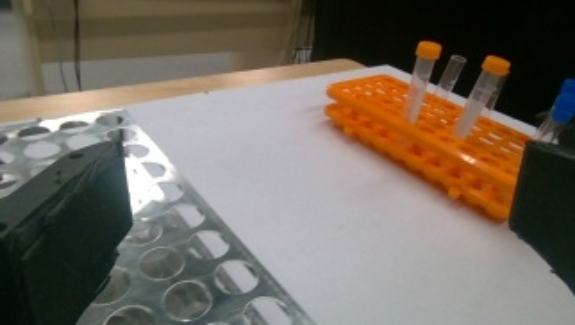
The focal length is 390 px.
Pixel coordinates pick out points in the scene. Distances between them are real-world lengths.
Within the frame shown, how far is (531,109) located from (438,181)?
36.66 inches

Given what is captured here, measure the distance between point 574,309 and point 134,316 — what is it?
303 mm

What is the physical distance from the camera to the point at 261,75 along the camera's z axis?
26.07 inches

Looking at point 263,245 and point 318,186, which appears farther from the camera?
point 318,186

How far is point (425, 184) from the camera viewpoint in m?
0.40

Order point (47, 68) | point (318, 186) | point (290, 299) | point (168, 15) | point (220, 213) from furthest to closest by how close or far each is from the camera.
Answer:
point (168, 15), point (47, 68), point (318, 186), point (220, 213), point (290, 299)

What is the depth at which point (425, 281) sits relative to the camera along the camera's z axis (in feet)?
0.95

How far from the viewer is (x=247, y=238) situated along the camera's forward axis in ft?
0.97

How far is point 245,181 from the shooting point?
359 mm

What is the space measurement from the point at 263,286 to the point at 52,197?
0.12m

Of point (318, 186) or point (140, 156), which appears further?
point (318, 186)

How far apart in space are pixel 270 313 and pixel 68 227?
0.11m

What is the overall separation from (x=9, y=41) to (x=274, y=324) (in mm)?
3067

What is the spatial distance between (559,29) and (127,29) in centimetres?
147.2

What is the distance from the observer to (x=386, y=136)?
439mm

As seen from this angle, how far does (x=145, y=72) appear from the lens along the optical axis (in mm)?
2226

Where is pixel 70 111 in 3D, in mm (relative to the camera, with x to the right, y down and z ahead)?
(-263, -62, 460)

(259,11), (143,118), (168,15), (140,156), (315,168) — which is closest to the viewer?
(140,156)

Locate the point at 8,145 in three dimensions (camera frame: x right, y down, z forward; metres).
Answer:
(-0.167, -0.010, 0.225)

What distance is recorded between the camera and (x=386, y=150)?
1.410 ft

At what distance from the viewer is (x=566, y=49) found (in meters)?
1.01

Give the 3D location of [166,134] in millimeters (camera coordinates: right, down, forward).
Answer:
(-128, -30, 408)
